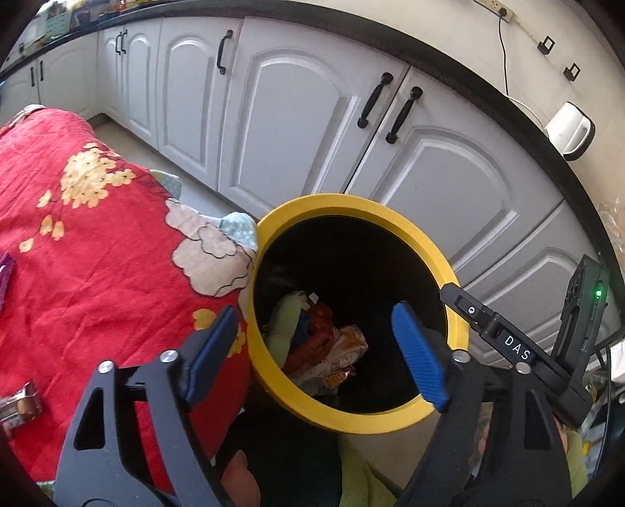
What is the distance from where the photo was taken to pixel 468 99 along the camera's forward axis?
28.2 centimetres

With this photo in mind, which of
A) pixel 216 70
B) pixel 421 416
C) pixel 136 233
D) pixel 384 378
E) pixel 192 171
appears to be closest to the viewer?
pixel 136 233

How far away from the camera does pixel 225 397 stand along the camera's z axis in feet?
0.395

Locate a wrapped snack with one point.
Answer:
(20, 404)

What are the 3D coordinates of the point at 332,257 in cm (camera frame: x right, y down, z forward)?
(3.1, 1.3, 36.7)

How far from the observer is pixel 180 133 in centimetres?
68.7

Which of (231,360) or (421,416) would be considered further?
(421,416)

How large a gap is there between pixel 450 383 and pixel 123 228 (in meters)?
0.189

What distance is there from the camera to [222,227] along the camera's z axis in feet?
0.592

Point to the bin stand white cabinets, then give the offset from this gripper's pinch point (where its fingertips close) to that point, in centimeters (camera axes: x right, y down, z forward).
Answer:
(296,128), offset (-3.5, -30.3, 36.2)

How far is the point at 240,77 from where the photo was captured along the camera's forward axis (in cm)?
45.6

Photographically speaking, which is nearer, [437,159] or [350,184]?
[437,159]

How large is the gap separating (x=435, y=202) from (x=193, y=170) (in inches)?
31.34

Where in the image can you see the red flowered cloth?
(97,273)

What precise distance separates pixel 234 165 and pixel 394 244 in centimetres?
54.1

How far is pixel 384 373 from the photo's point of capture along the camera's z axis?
30.9cm

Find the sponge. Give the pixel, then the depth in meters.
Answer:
(287, 315), 0.345 meters

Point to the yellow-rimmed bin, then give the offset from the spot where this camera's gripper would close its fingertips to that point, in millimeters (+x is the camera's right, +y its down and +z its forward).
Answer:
[413,242], offset (137, -42, 174)

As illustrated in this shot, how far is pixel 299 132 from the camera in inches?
19.48

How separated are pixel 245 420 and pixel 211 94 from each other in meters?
0.717

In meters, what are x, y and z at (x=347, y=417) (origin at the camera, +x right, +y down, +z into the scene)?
(0.027, 0.131, 0.151)

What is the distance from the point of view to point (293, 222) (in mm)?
266
